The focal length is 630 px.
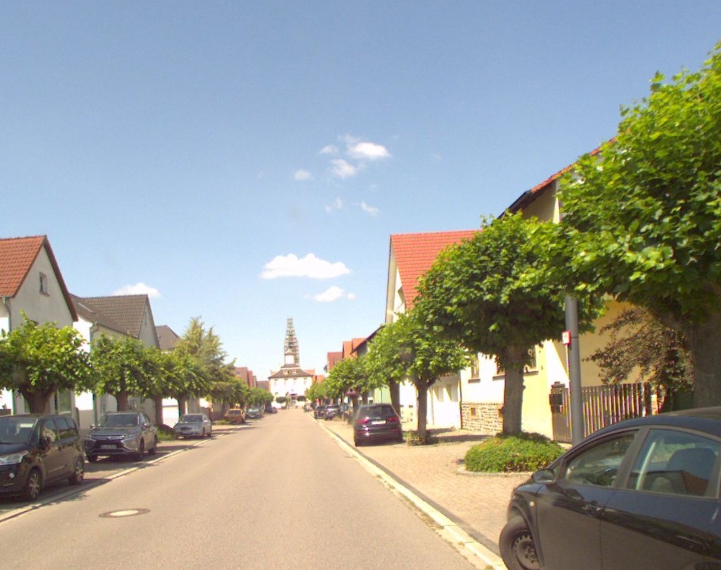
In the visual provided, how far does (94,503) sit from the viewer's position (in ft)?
33.2

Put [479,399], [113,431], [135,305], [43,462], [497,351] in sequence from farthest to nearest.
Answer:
[135,305] > [479,399] > [113,431] > [497,351] > [43,462]

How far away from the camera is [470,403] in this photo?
28231mm

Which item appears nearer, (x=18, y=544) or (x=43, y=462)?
(x=18, y=544)

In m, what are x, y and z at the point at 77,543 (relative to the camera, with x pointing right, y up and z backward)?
(-3.30, -2.93, -6.60)

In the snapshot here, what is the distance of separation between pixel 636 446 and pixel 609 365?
11.0 metres

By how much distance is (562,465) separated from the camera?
4.86 metres

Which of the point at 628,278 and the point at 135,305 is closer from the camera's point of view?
the point at 628,278

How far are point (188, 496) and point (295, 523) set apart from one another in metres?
3.28

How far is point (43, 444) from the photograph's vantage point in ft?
37.5

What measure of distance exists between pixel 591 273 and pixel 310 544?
14.1 feet

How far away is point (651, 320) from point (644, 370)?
6.30 meters

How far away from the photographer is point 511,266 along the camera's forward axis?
39.8 feet

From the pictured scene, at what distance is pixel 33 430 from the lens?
1137 centimetres

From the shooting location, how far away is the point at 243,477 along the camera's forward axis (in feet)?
42.5

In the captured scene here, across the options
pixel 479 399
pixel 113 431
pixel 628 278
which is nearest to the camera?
pixel 628 278

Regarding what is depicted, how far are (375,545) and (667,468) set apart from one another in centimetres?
379

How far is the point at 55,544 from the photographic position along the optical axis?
22.3 feet

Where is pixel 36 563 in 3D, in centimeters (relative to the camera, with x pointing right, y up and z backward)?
(-337, -281, -579)

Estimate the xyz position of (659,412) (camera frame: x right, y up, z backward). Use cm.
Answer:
(174, -77, -396)

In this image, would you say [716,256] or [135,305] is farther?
[135,305]

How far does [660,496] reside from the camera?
3466 millimetres

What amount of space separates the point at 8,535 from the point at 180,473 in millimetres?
7598
